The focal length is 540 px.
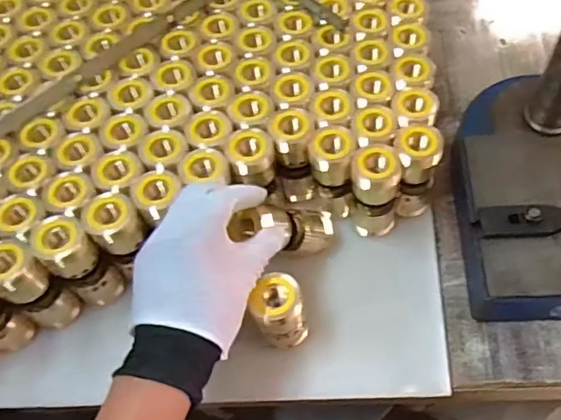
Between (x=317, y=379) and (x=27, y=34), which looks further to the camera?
(x=27, y=34)

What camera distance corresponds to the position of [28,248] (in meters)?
0.439

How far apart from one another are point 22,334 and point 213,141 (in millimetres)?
234

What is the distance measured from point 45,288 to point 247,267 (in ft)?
0.598

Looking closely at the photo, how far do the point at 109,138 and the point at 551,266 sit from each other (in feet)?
1.292

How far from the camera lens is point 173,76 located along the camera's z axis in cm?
53.1

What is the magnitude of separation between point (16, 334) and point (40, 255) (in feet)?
0.292

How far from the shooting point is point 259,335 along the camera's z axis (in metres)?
0.457

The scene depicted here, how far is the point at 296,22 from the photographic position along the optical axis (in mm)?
552

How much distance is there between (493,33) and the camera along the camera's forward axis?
0.656 meters

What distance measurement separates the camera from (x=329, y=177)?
0.484 metres

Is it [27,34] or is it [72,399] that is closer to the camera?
[72,399]

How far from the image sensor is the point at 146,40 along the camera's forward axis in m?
0.555

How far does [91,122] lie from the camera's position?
0.517 metres

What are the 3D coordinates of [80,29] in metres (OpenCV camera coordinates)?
(-0.193, -0.173, 0.580)

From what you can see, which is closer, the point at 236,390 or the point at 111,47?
the point at 236,390

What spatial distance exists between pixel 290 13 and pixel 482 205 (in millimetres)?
265

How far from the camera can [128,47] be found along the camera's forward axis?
55.2 cm

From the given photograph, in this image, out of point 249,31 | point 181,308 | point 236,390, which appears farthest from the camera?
point 249,31

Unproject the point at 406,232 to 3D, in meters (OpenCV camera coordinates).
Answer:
(0.123, 0.022, 0.511)

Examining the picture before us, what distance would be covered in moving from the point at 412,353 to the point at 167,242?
0.727ft

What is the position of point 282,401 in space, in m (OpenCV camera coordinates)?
(0.002, 0.156, 0.423)

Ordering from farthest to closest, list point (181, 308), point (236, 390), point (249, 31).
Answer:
point (249, 31) → point (236, 390) → point (181, 308)
